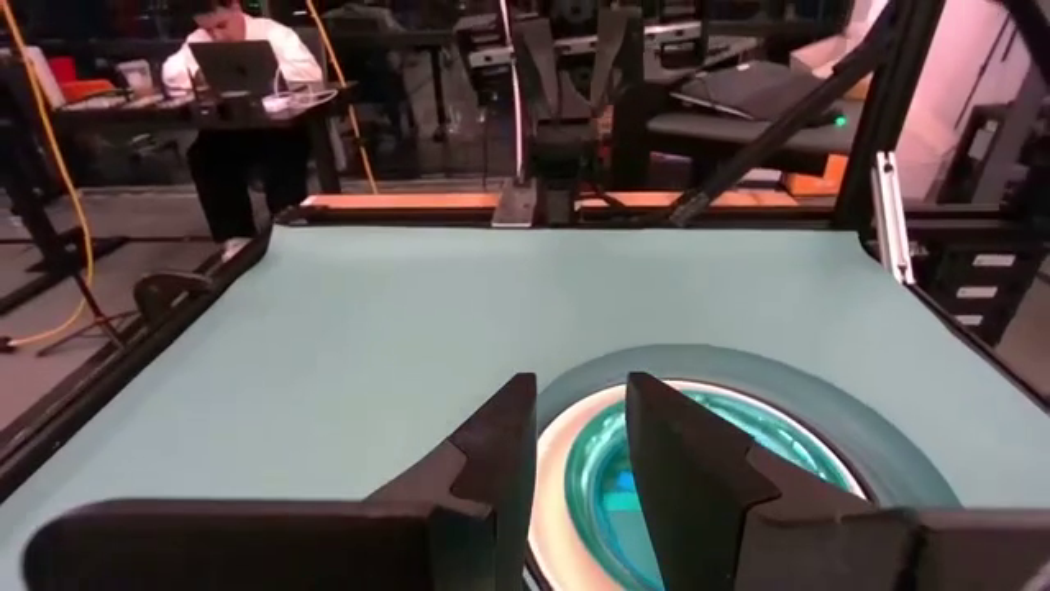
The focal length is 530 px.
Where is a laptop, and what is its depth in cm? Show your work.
Location: (238, 63)
Opposite edges: (200, 68), (278, 68)
Span in the image = 278 - 200 = 78 px
Physical span ≈ 30.1 cm
Depth = focal length * physical span / span in the image = 530 * 30.1 / 78 = 204.5 cm
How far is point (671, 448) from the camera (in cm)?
7.9
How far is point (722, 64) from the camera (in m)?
1.15
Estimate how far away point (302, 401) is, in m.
0.44
